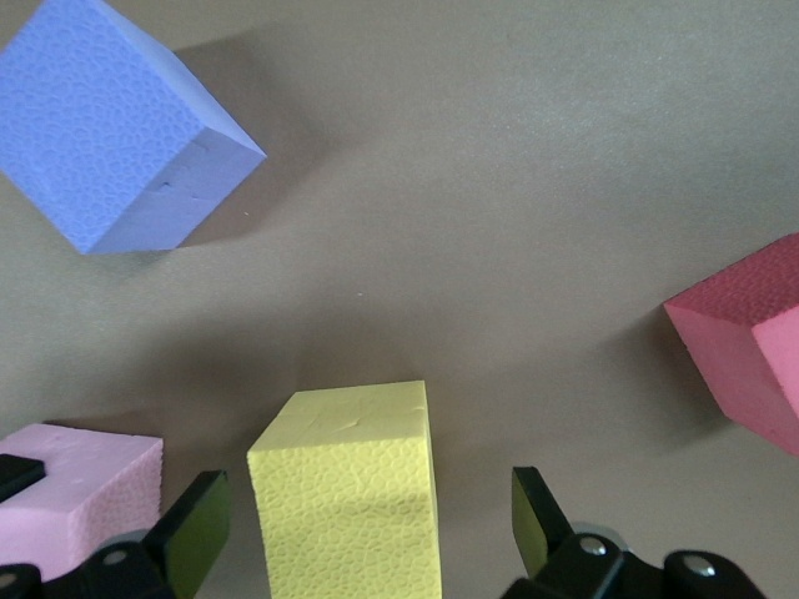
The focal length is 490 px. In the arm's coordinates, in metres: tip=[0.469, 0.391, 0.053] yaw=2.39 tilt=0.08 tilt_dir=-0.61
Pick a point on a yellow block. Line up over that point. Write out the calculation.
Yellow block: pixel (350, 486)
Spot straight below the gripper: (370, 477)
Error right in the image: about -0.006 m
Error up in the image: about -0.002 m
Image right, in the arm's axes = (cos(yaw), sin(yaw)) = (cos(2.39), sin(2.39)) = (-0.731, 0.683)
Image up, in the arm's axes = (-sin(yaw), cos(yaw)) = (-0.683, -0.731)
Move = error right * image right + error up * image up = -0.006 * (-0.731, 0.683) + (-0.002) * (-0.683, -0.731) = (0.006, -0.003) m
New position = tip + move = (0.469, 0.391) + (0.006, -0.003) = (0.475, 0.388) m
Length of the move = sqrt(0.006^2 + (-0.003)^2) = 0.007 m
Lined up already (within 0.02 m)? 0.007 < 0.02, so yes
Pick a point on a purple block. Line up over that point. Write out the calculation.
Purple block: pixel (119, 125)
Spot straight below the gripper: (370, 477)
Error right in the image: about -0.076 m
Error up in the image: about 0.116 m
Image right, in the arm's axes = (cos(yaw), sin(yaw)) = (cos(2.39), sin(2.39)) = (-0.731, 0.683)
Image up, in the arm's axes = (-sin(yaw), cos(yaw)) = (-0.683, -0.731)
Move = error right * image right + error up * image up = -0.076 * (-0.731, 0.683) + 0.116 * (-0.683, -0.731) = (-0.024, -0.137) m
New position = tip + move = (0.469, 0.391) + (-0.024, -0.137) = (0.445, 0.254) m
Length of the move = sqrt((-0.024)^2 + (-0.137)^2) = 0.139 m
Lined up already (within 0.02 m)? 0.139 >= 0.02, so no
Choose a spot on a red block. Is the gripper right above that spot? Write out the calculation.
Red block: pixel (749, 338)
Spot straight below the gripper: (370, 477)
Error right in the image: about 0.125 m
Error up in the image: about 0.046 m
Image right, in the arm's axes = (cos(yaw), sin(yaw)) = (cos(2.39), sin(2.39)) = (-0.731, 0.683)
Image up, in the arm's axes = (-sin(yaw), cos(yaw)) = (-0.683, -0.731)
Move = error right * image right + error up * image up = 0.125 * (-0.731, 0.683) + 0.046 * (-0.683, -0.731) = (-0.123, 0.052) m
New position = tip + move = (0.469, 0.391) + (-0.123, 0.052) = (0.346, 0.443) m
Length of the move = sqrt((-0.123)^2 + 0.052^2) = 0.134 m
Lined up (within 0.02 m)? 0.134 >= 0.02, so no
